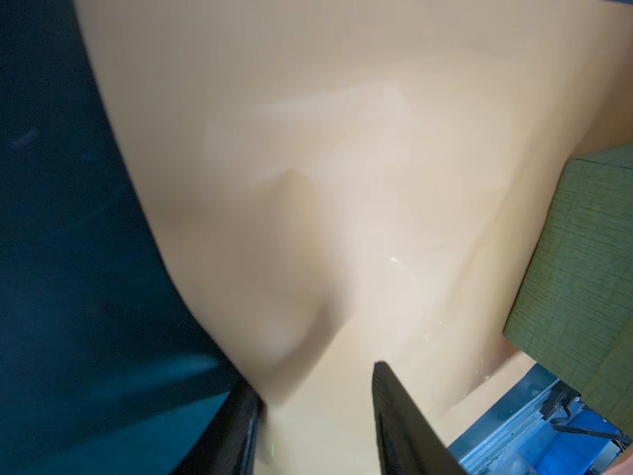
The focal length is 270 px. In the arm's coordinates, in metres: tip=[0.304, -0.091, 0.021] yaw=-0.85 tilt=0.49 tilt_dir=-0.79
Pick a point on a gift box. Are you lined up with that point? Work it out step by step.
Gift box: at (616, 263)
Spot straight below the gripper: (307, 362)
Error right in the image ≈ 0.150 m
Error up in the image ≈ 0.018 m
Image right, in the arm's axes = (cos(yaw), sin(yaw)) = (cos(-0.85), sin(-0.85)) = (0.660, -0.751)
Image up, in the arm's axes = (-sin(yaw), cos(yaw)) = (0.751, 0.660)
Move = error right · image right + error up · image up = 0.150 · (0.660, -0.751) + 0.018 · (0.751, 0.660) = (0.113, -0.101) m
New position = tip + move = (0.304, -0.091) + (0.113, -0.101) = (0.417, -0.192) m
Distance to move = √(0.113² + (-0.101)²) = 0.152 m
Lined up (within 0.02 m)? 0.152 ≥ 0.02, so no
